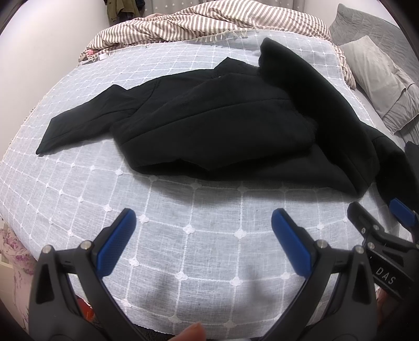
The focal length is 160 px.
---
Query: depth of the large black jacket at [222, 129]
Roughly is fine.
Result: around 16 centimeters
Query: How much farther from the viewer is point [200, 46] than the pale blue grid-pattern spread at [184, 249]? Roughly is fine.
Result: around 39 centimeters
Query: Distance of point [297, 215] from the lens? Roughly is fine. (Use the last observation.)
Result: around 19 centimeters
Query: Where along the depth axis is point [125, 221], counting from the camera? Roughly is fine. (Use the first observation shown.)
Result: around 9 centimeters
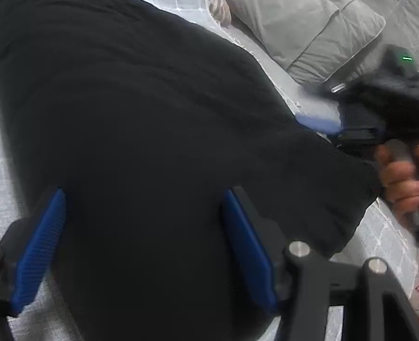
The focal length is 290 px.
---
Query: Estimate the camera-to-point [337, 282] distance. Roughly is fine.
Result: around 8 centimeters
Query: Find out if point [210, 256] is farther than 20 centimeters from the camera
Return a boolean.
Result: false
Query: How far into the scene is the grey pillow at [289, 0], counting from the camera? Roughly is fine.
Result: around 65 centimeters
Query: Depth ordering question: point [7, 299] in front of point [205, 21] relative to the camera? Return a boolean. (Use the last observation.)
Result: true
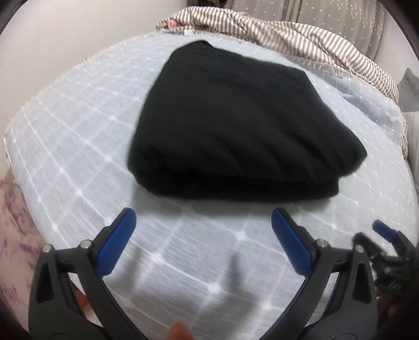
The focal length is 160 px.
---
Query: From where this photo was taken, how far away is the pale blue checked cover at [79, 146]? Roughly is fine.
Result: around 19 centimeters
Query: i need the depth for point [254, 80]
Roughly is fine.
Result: around 16 centimeters
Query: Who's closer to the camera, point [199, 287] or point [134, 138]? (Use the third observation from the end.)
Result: point [199, 287]
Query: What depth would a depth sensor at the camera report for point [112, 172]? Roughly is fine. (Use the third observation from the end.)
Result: around 23 centimeters
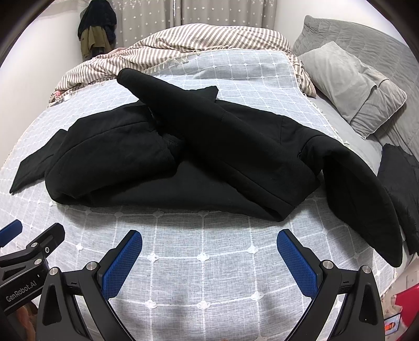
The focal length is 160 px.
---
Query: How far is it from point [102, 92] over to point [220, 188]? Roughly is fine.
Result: around 69 centimeters
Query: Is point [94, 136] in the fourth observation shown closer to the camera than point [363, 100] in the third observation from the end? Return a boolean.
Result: true
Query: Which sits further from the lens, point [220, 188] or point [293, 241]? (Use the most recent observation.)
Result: point [220, 188]
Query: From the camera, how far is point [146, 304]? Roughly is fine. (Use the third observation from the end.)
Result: around 11 centimeters
